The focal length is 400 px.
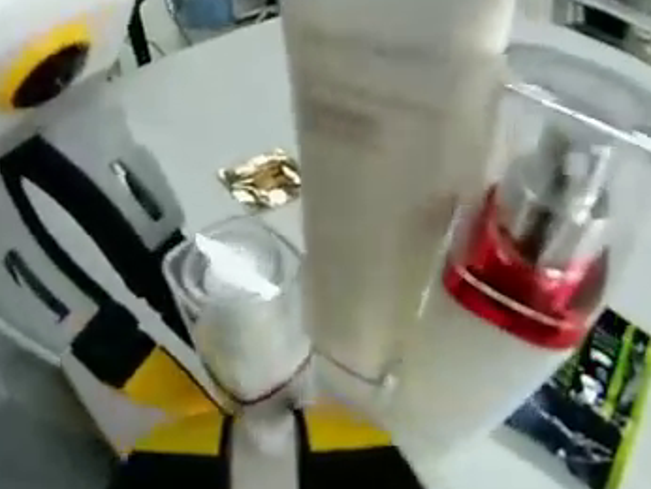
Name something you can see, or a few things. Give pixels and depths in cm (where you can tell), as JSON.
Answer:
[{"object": "red band", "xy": [539, 254]}, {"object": "gold sachet", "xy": [262, 175], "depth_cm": 31.0}, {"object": "small clear-capped bottle", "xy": [234, 296]}, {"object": "tall cream tube", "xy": [394, 123], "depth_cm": 8.4}, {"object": "dark-labelled packet", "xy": [591, 377], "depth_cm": 17.9}]

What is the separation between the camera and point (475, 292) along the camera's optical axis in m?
0.079

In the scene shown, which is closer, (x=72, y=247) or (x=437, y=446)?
(x=437, y=446)

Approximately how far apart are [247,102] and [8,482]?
0.409 m

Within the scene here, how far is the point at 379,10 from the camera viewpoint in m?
0.071

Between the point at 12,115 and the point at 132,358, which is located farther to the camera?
the point at 132,358

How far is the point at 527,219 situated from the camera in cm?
6.9

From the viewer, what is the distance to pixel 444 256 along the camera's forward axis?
0.295ft

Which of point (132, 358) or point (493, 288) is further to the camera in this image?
point (132, 358)

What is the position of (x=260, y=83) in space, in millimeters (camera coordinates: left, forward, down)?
(75, 446, -195)

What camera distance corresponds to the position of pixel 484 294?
77mm

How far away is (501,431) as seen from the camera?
0.166 m

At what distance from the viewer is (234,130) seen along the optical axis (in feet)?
1.197

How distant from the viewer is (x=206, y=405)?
129 mm

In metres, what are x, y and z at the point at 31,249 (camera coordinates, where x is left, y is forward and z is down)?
(0.087, 0.093, 0.002)

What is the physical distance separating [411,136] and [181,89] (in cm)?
45.2

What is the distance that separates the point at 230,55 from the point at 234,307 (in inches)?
21.59

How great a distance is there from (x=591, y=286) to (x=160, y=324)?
210mm
